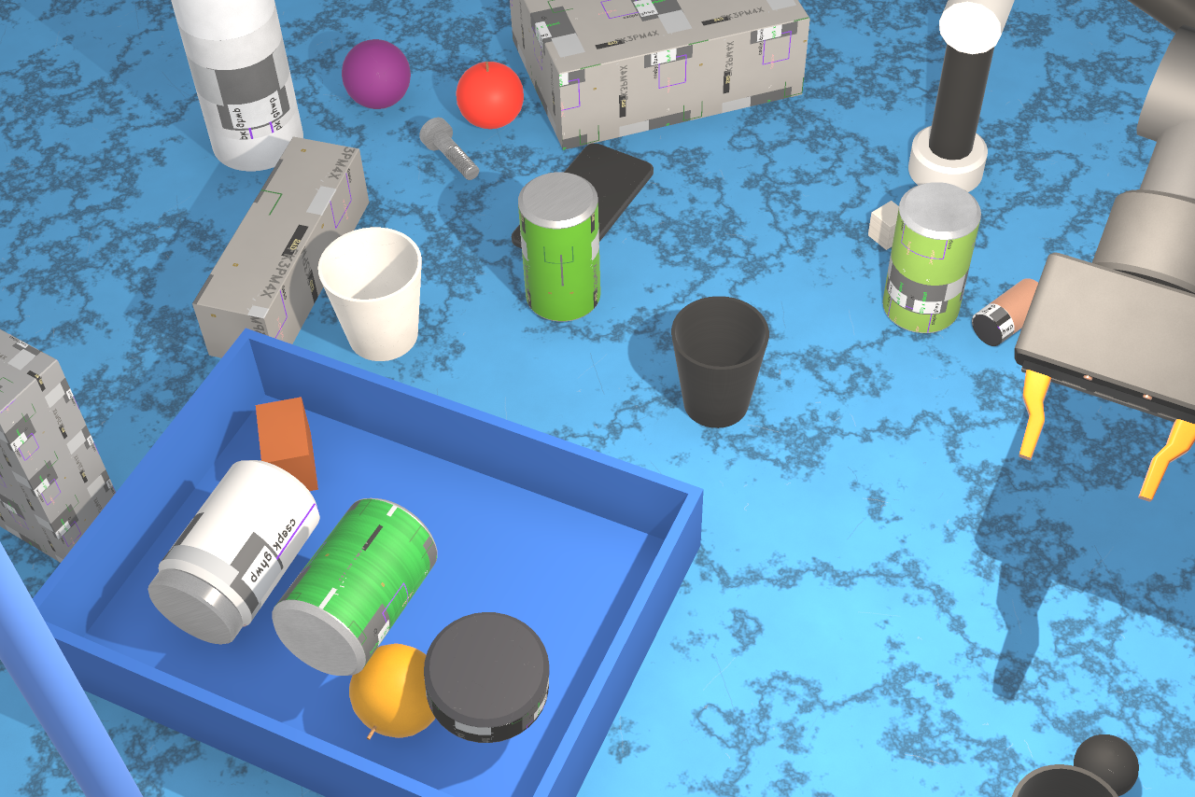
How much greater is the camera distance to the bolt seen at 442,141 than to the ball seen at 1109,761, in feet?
About 1.4 ft
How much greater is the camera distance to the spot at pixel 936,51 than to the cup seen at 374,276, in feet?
About 0.8 ft
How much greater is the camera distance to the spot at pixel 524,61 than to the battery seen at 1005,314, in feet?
About 0.9 ft
